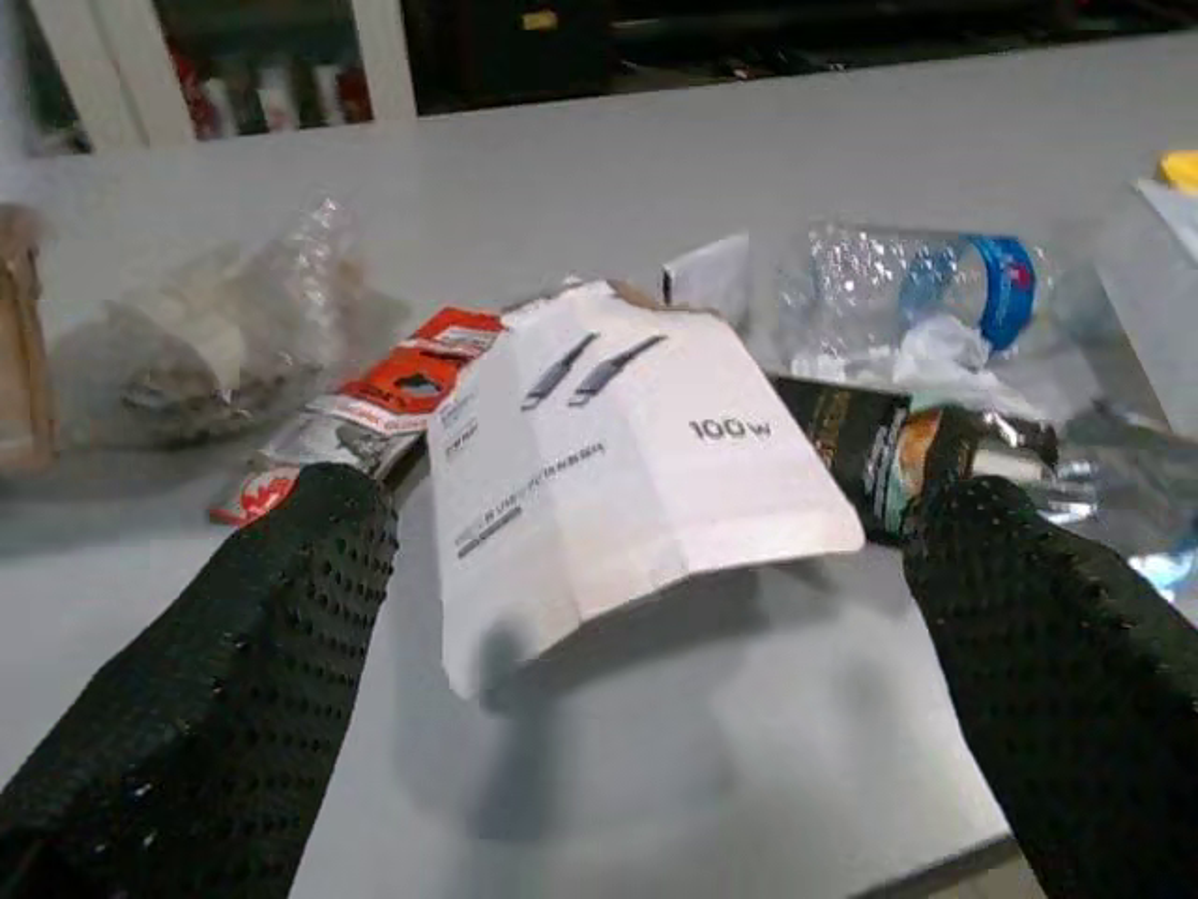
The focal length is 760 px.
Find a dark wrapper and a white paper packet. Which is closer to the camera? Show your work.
Dark wrapper: at (899, 450), depth ~ 20.8 cm
White paper packet: at (626, 457), depth ~ 18.2 cm
Comparison: 18.2 < 20.8
Closer to the camera: white paper packet
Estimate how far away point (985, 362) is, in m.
0.28
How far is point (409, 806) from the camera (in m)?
0.16
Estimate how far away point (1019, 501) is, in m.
0.09
